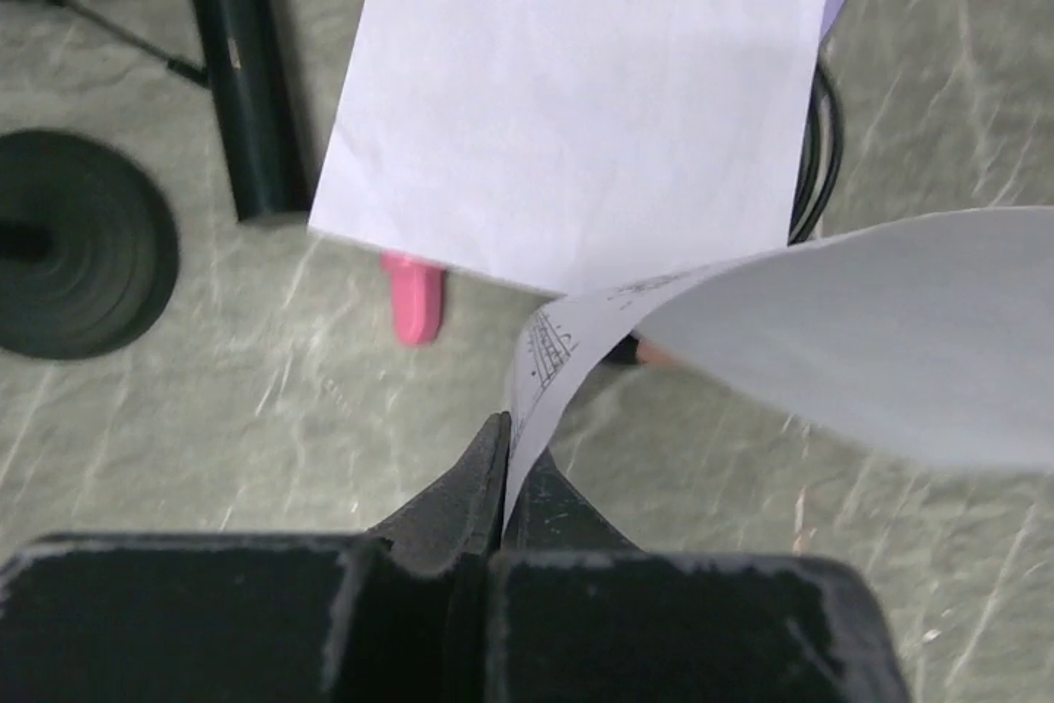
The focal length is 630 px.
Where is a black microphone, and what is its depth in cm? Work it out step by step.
Location: (252, 103)
Opposite edges: (216, 113), (291, 97)
Apparent span = sqrt((291 - 216)**2 + (113 - 97)**2) = 77 px
Real span ~ 3.3 cm
Distance = focal length * real span / apparent span = 630 * 3.3 / 77 = 27.0 cm
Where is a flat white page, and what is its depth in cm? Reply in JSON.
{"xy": [567, 134], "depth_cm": 28.3}
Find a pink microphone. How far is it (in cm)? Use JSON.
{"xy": [415, 296], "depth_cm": 29.7}
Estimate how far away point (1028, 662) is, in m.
0.365
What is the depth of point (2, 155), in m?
0.286
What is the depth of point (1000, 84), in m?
0.343
